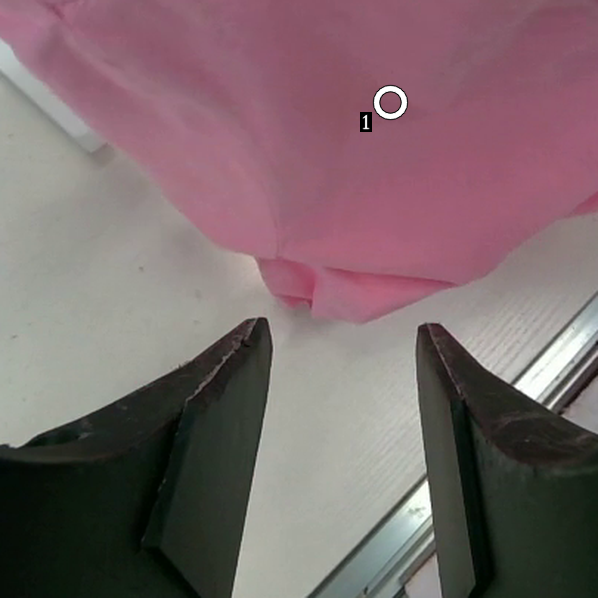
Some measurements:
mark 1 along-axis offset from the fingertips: 9 cm
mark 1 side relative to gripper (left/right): Right
